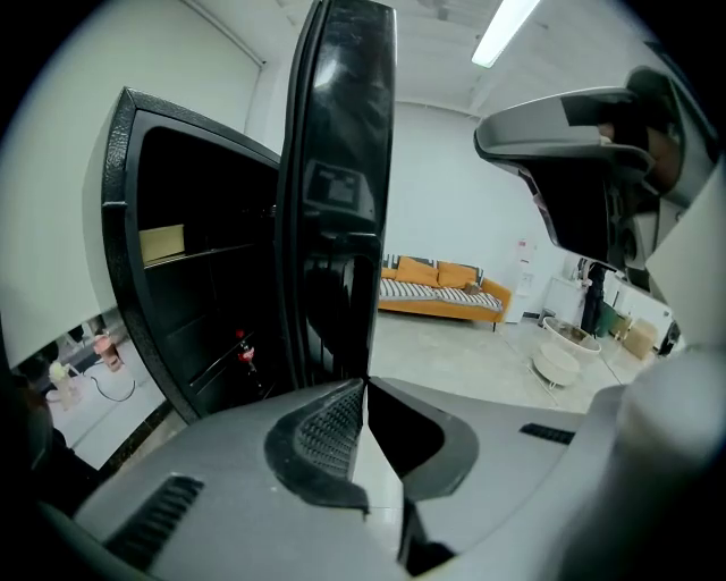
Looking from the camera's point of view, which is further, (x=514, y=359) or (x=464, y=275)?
(x=464, y=275)

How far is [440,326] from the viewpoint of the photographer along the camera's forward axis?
174.5 cm

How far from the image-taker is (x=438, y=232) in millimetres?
2094

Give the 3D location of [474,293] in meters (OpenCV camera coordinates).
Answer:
(1.248, 0.032, 1.727)

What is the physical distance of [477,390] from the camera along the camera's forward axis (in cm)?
100.8

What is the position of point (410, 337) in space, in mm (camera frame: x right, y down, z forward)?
(437, 448, 1555)

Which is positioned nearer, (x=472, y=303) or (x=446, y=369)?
(x=446, y=369)

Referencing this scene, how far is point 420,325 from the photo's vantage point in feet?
5.736

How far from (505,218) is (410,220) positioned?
1.392 metres

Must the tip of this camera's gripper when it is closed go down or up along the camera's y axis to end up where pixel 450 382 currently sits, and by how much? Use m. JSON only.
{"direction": "down", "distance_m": 0.630}

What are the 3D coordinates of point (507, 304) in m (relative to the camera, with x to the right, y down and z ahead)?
(1.560, 0.155, 1.531)

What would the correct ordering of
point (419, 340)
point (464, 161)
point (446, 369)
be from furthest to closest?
1. point (464, 161)
2. point (419, 340)
3. point (446, 369)

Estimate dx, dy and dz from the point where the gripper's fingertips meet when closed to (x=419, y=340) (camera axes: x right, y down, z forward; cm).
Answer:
(50.6, 41.8, 140.3)

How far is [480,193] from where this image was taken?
6.028ft

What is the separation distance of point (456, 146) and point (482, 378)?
264.6cm

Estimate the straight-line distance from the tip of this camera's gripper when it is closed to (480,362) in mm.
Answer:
1648

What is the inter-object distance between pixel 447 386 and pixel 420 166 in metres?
2.410

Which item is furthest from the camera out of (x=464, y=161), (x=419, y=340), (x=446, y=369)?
(x=464, y=161)

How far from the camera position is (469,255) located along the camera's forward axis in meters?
2.120

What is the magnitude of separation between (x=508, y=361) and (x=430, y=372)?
861 mm

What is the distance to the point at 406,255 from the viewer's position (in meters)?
2.244

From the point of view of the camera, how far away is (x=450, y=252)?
214.9 cm

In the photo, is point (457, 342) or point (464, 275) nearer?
point (457, 342)

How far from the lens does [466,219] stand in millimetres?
1984

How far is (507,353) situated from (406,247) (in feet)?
5.625

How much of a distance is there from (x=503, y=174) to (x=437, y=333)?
7.681ft

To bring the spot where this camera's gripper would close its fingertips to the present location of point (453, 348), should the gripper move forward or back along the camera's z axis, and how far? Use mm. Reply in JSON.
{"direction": "forward", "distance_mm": 1314}
